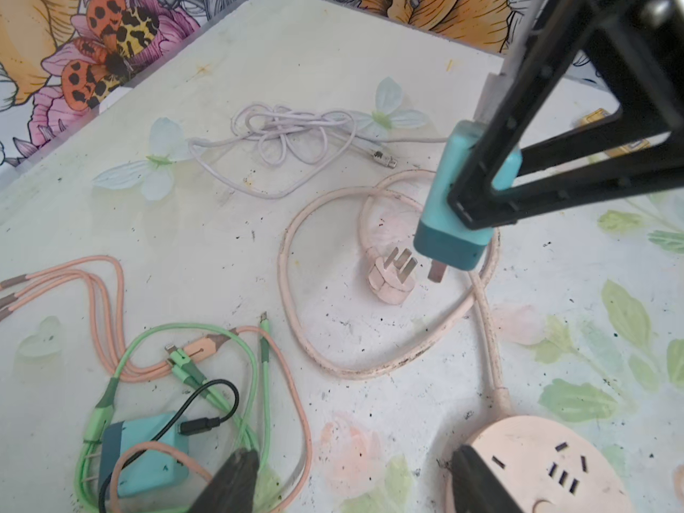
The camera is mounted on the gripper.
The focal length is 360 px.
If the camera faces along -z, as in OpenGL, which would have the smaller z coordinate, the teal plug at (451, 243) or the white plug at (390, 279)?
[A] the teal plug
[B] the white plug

B

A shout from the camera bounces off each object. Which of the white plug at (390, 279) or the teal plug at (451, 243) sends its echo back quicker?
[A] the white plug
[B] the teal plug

B

